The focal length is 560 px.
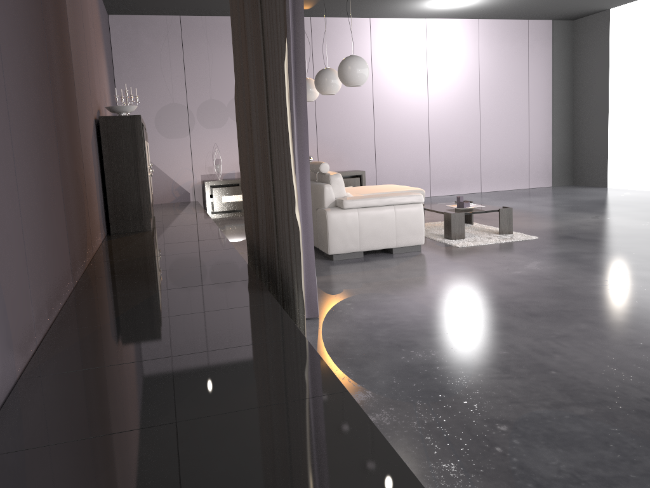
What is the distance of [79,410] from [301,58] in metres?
2.12

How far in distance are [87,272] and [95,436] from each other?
2.25 metres

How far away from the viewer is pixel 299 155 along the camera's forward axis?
125 inches

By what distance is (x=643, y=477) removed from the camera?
1.68 metres

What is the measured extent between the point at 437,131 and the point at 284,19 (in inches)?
290

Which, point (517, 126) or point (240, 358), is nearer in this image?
point (240, 358)

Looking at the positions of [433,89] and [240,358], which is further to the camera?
[433,89]

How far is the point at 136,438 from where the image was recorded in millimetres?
1466

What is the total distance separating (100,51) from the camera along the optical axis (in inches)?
248

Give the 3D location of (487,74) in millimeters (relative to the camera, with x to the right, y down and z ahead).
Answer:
(2851, -2487, 9845)

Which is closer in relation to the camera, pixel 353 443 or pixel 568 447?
pixel 353 443

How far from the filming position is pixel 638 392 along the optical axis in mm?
2214

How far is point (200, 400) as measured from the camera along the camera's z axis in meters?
1.66

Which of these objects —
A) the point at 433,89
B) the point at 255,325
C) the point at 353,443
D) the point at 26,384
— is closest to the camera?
the point at 353,443

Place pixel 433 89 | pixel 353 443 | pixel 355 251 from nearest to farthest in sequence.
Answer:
1. pixel 353 443
2. pixel 355 251
3. pixel 433 89

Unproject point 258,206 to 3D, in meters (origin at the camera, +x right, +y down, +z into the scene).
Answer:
(-0.45, -0.06, 3.83)

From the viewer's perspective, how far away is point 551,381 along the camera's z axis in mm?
2349

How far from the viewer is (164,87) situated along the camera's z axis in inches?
329

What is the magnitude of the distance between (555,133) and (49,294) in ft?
32.1

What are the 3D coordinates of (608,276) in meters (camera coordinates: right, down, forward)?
(1.99, 0.43, 3.95)

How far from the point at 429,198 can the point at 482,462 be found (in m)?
7.95

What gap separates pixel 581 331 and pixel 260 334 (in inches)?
68.3

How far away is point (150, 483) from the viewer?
1261mm
